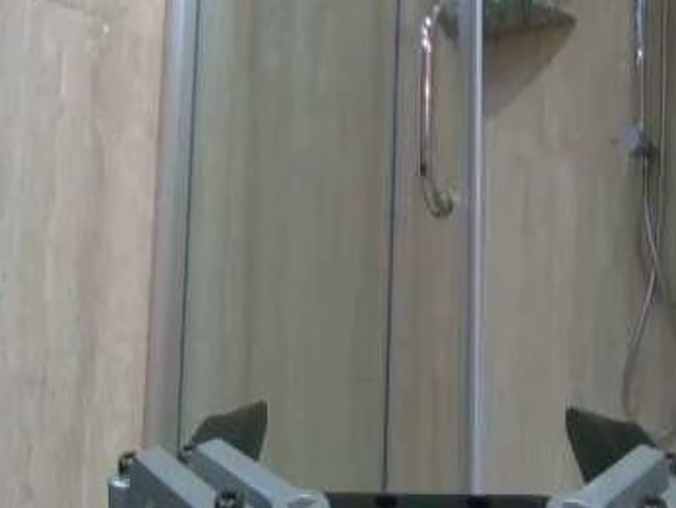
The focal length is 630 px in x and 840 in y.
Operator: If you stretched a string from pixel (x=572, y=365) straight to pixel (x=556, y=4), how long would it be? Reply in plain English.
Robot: I get 58.4 centimeters.
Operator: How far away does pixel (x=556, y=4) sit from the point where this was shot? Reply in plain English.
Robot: The camera is 133.4 centimeters from pixel (x=556, y=4).
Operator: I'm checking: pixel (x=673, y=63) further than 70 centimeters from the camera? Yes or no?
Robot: yes
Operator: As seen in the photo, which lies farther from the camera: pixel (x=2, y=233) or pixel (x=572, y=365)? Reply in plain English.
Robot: Pixel (x=572, y=365), it's more distant.
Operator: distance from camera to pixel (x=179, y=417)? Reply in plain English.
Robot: Its depth is about 83.1 centimeters.
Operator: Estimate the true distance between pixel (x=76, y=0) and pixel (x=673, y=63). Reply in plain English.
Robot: Close to 106.6 centimeters.
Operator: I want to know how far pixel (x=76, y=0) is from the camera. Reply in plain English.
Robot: Approximately 78.3 centimeters.
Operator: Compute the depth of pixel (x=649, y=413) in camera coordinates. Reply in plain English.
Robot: Depth: 119.0 centimeters.
